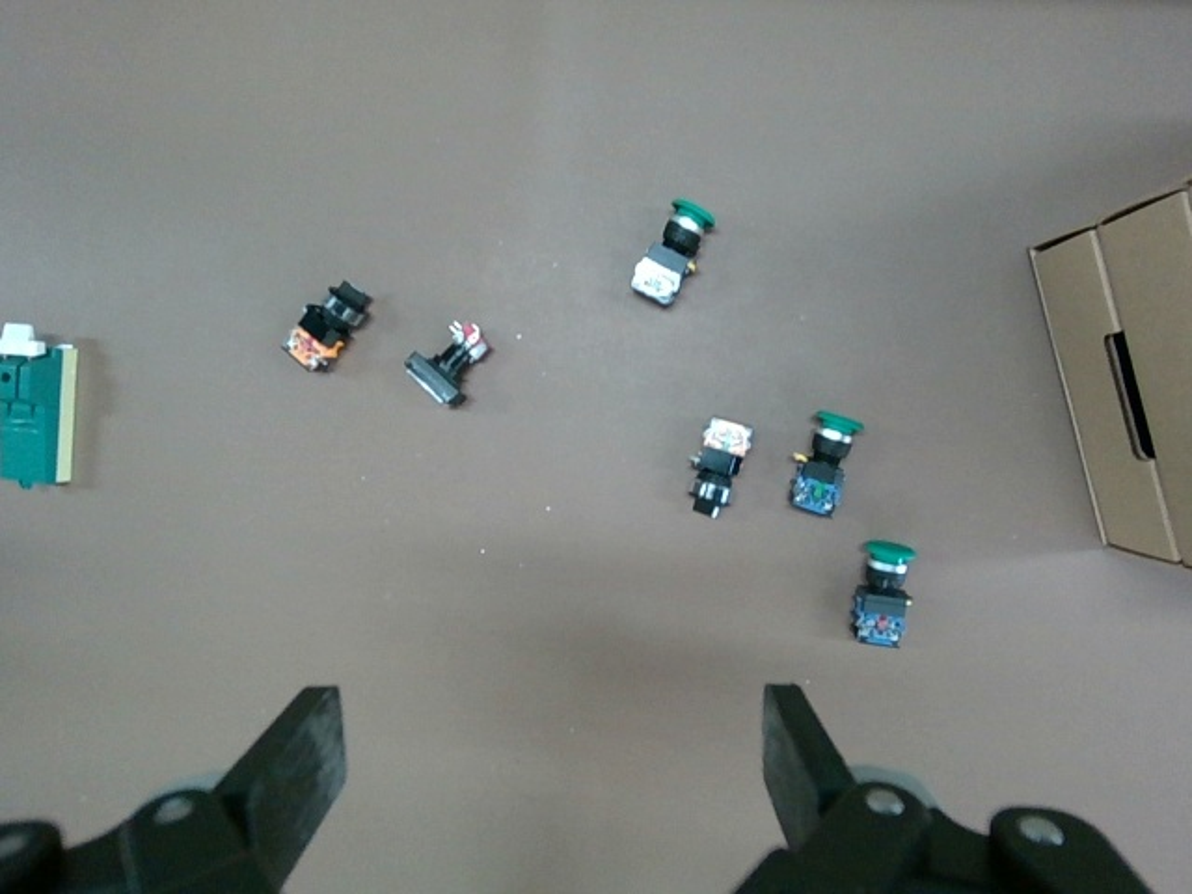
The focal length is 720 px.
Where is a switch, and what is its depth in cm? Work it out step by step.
Pixel: (38, 414)
Opposite edges: (40, 341), (40, 485)
Size in pixels = 485 - 341 = 144 px
True size ~ 12.4 cm
Depth = focal length * true size / size in pixels = 720 * 12.4 / 144 = 62.0 cm
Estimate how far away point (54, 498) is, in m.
0.651
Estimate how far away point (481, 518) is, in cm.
61.1
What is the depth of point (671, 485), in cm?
59.3
